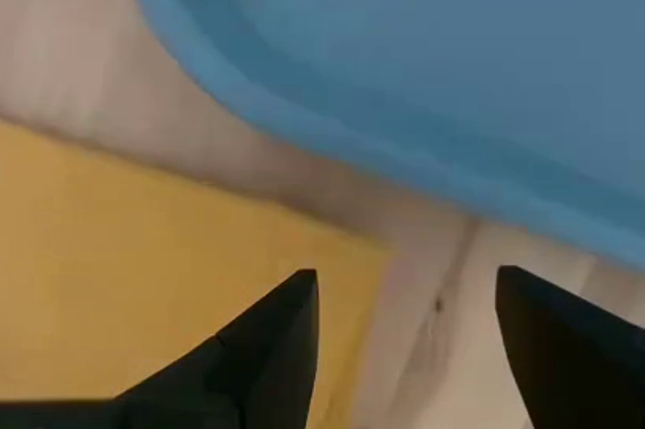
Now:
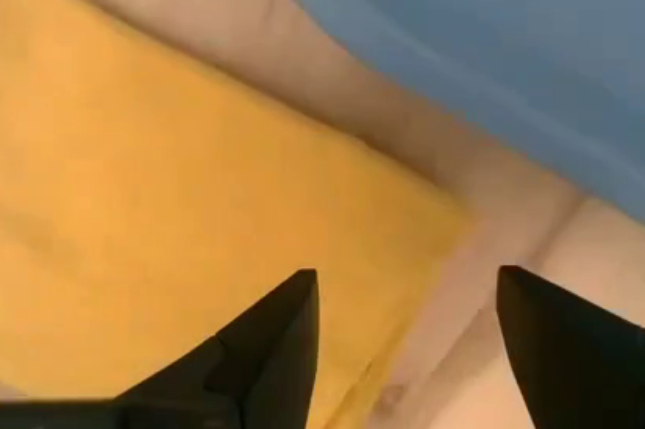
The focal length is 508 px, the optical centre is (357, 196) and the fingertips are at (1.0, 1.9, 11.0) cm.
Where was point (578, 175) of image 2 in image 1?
[484, 204]
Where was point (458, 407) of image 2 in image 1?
out of view
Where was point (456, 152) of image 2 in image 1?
[368, 205]
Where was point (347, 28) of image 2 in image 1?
[259, 115]
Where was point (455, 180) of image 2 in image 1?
[370, 229]
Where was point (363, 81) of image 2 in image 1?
[280, 157]
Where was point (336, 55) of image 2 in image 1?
[255, 139]
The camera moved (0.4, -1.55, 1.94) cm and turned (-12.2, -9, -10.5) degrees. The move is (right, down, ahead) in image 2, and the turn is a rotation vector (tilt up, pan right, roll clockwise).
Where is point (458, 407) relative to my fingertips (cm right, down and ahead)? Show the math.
Same point in image 1: out of view, so can't triangulate
Depth by eye: about 15.4 cm
Right of the camera = (x - centre x) * depth / focal length = (458 - 357) * 15.4 / 508 = 3.1 cm
Down from the camera = (y - centre y) * depth / focal length = (407 - 196) * 15.4 / 508 = 6.4 cm
From the fingertips = (right, down, depth) - fingertips = (3.1, 6.4, 15.4) - (1.0, 1.9, 11.0) = (2.1, 4.5, 4.4) cm
Is that point where the fingertips would close? no
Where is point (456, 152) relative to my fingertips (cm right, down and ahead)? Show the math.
Same point in image 1: (368, 205)
Lens distortion: small
Without the rotation = (368, 205) rotated by (12.2, 9, 10.5) degrees = (458, 105)
Shift in y = 105 - 152 = -47 px
Pixels from centre = 105 - 196 = -91 px
Depth = (focal length * move down - pixels from centre * move ahead) / shift = (508 * (-1.55) - (-91) * 1.94) / (-47) = (-787.4 - (-176.54)) / (-47) = -610.86 / (-47) = 13.0 cm
Right of the camera = (x - centre x) * depth / focal length = (456 - 357) * 13.0 / 508 = 2.5 cm
Down from the camera = (y - centre y) * depth / focal length = (152 - 196) * 13.0 / 508 = -1.1 cm
From the fingertips = (right, down, depth) - fingertips = (2.5, -1.1, 13.0) - (1.0, 1.9, 11.0) = (1.5, -3.0, 2.0) cm
Is that point where the fingertips would close? no
